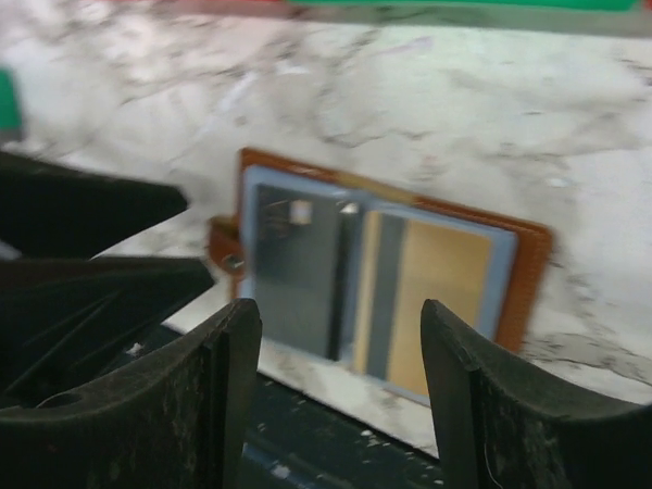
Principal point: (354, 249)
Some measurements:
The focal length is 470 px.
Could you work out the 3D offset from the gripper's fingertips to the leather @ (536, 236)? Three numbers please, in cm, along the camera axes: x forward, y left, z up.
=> (3.9, -7.7, 2.4)
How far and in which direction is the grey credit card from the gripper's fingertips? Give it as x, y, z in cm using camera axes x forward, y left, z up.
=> (7.6, 1.8, 3.2)
